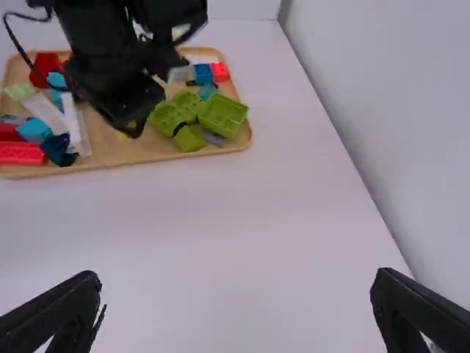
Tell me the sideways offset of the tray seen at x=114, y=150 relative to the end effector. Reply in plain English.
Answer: Should be 184 millimeters left.
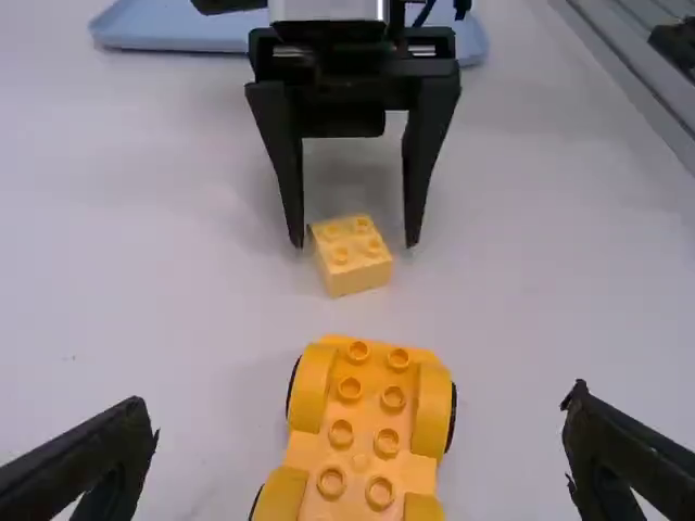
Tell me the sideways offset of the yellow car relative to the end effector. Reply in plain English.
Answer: Should be 5 millimeters right.
